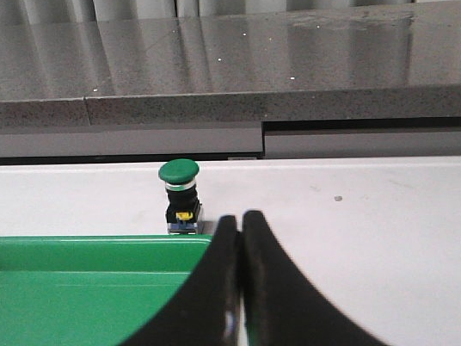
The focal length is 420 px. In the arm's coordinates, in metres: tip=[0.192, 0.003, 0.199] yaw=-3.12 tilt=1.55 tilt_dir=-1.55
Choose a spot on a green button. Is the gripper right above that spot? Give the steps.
Green button: pixel (177, 171)
Going straight down, the gripper lands: below the picture
Offset right in the picture ≈ -0.068 m
Offset up in the picture ≈ 0.255 m
Picture right, in the arm's axes = (cos(yaw), sin(yaw)) = (cos(-3.12), sin(-3.12)) = (-1.000, -0.022)
Picture up, in the arm's axes = (-sin(yaw), cos(yaw)) = (0.022, -1.000)
Move = offset right * picture right + offset up * picture up = -0.068 * (-1.000, -0.022) + 0.255 * (0.022, -1.000) = (0.074, -0.254) m
Goal = tip + move = (0.192, 0.003) + (0.074, -0.254) = (0.266, -0.251) m
Length of the move = sqrt(0.074^2 + (-0.254)^2) = 0.265 m
Lined up (within 0.02 m)? 0.265 >= 0.02, so no
